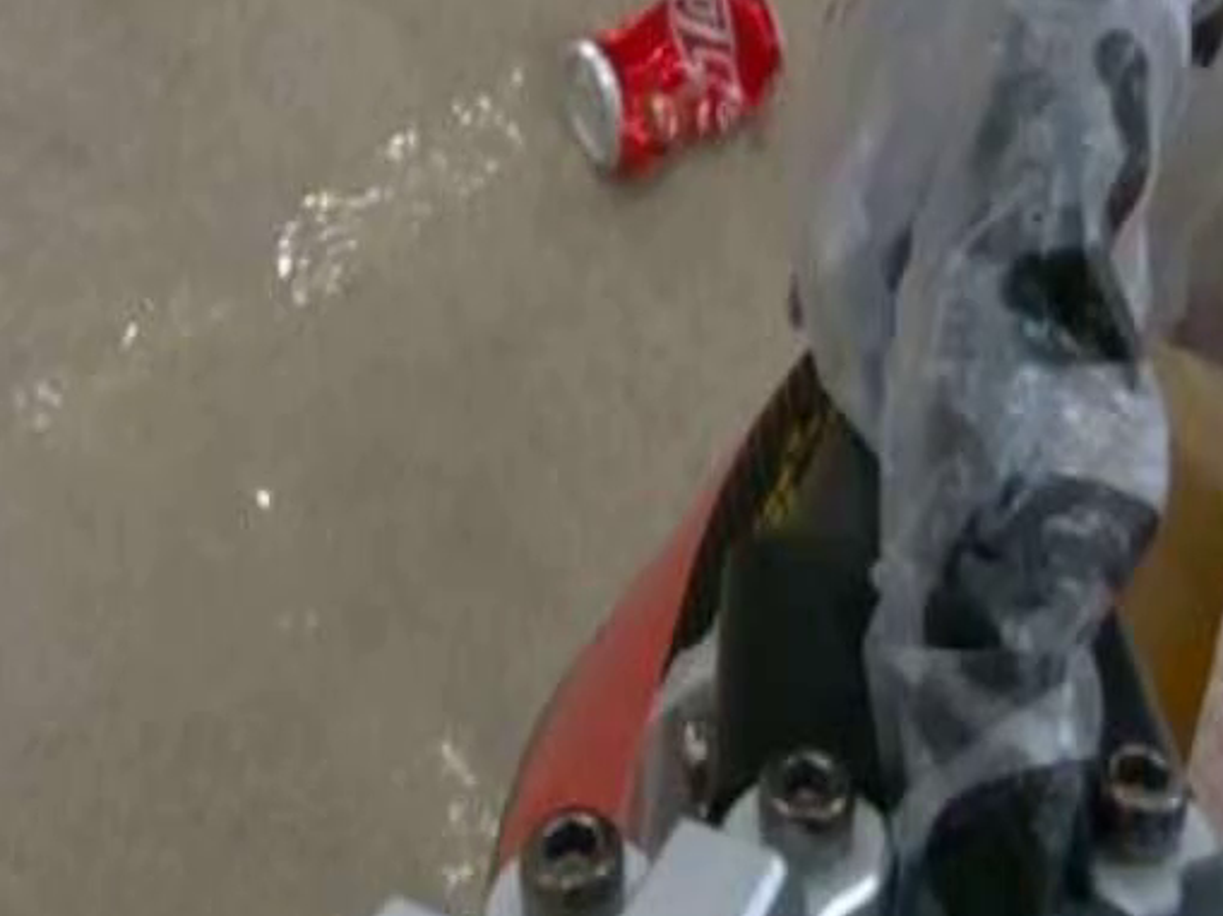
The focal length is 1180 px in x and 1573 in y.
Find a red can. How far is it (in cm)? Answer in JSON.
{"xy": [673, 70], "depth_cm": 65.3}
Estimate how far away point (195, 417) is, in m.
0.507
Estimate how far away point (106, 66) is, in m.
0.555
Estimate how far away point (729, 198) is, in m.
0.669
